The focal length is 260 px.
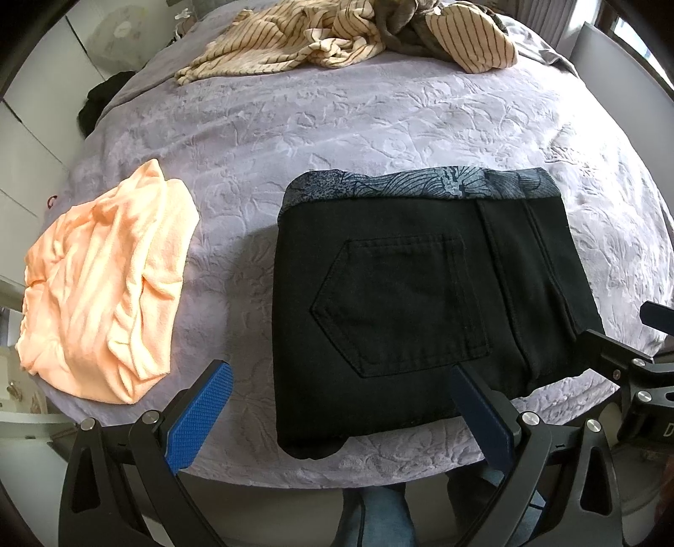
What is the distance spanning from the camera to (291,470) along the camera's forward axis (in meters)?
0.18

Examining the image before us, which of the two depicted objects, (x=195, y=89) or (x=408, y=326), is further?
(x=195, y=89)

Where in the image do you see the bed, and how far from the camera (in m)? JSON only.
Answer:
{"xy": [379, 126], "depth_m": 0.288}

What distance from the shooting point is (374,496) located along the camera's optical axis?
1.003 feet

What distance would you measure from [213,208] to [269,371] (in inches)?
7.37

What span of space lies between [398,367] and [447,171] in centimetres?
15.6

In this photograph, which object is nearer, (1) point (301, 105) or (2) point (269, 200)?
(2) point (269, 200)

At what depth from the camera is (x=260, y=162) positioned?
0.910 feet

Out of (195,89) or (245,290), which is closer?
(245,290)

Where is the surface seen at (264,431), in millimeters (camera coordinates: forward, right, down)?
(191, -63, 124)

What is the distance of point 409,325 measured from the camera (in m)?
0.17

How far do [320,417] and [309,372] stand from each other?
0.03 metres

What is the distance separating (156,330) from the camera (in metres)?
0.21

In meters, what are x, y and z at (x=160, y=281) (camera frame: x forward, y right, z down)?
(0.221, -0.182, -0.005)

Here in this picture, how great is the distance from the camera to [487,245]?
180 millimetres

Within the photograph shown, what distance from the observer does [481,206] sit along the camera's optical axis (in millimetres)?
186

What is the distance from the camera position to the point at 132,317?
0.684ft

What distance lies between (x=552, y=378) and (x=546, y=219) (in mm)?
137
